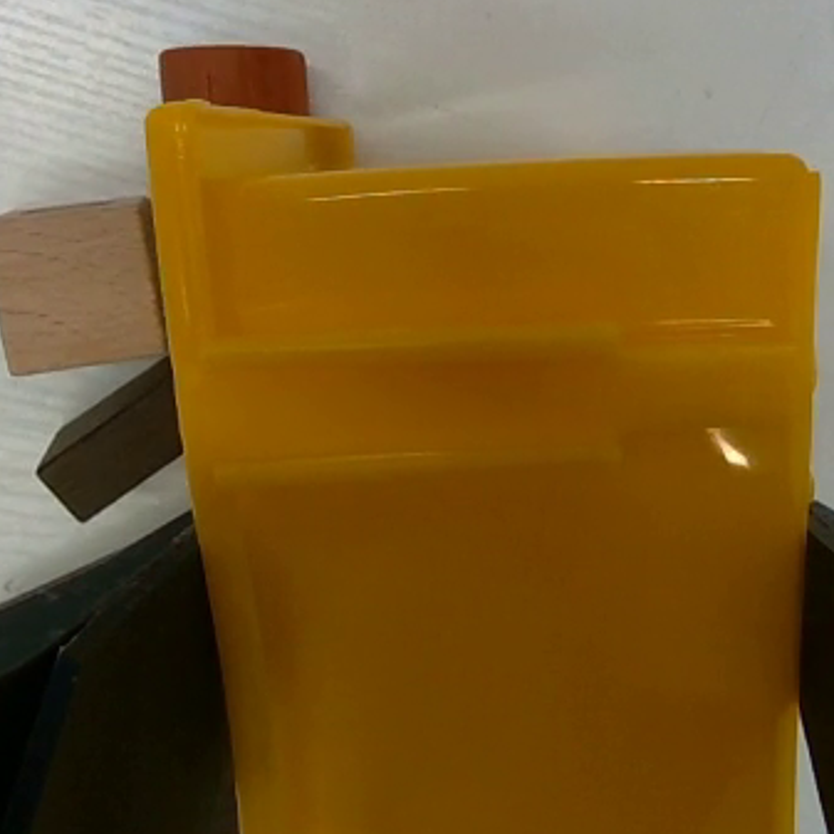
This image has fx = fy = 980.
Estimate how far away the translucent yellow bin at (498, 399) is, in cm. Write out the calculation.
True size ≈ 7.5 cm
Edges: (201, 541), (803, 541)
Size in the image = 803 − 201 = 602 px
Depth = focal length × true size ÷ size in the image = 980 × 7.5 ÷ 602 = 12.2 cm
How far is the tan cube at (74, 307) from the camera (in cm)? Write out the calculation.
True size ≈ 3.1 cm
Edges: (62, 206), (82, 365)
Size in the image = √((82 − 62)² + (365 − 206)²) = 160 px
Depth = focal length × true size ÷ size in the image = 980 × 3.1 ÷ 160 = 19.0 cm
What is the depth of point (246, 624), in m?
0.12
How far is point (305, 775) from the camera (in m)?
0.13
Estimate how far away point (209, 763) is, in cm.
12.1
